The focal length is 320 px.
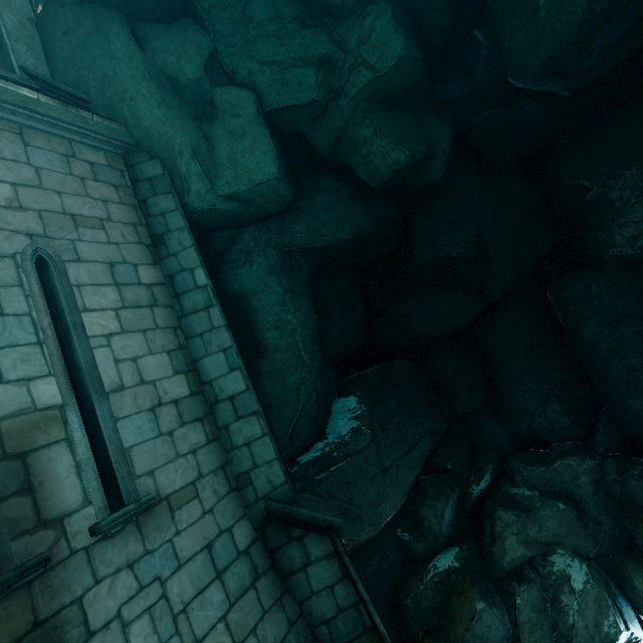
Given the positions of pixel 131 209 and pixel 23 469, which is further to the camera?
pixel 131 209

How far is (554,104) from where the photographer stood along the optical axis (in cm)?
723

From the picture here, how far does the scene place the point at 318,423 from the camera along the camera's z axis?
21.8 ft

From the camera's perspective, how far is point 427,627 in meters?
9.02

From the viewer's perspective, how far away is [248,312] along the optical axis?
19.0ft

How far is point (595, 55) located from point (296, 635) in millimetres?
9671

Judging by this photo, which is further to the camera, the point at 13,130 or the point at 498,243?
the point at 498,243

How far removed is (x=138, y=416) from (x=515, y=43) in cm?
884

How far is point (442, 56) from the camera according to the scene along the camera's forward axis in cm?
694

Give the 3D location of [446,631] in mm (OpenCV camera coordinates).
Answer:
(3383, 8383, 8695)

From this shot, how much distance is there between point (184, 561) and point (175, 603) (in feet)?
1.10

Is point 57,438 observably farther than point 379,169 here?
No

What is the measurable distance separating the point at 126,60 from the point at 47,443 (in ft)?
18.0

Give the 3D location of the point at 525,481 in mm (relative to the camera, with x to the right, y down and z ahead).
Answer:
(6151, 4821, 9672)

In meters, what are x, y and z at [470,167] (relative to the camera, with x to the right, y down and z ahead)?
(4.21, -4.35, 9.07)

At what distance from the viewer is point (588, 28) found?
17.1 feet

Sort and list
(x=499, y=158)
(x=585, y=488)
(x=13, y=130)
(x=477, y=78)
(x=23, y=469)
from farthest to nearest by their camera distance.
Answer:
1. (x=585, y=488)
2. (x=499, y=158)
3. (x=477, y=78)
4. (x=13, y=130)
5. (x=23, y=469)

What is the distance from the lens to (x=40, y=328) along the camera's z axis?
3320mm

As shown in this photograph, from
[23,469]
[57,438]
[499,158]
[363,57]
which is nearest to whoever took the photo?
[23,469]

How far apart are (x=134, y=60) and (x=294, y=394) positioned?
5.91 metres

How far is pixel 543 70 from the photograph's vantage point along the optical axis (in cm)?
604

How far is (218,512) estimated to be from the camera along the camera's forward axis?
12.7ft

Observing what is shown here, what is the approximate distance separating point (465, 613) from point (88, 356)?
11.0 metres
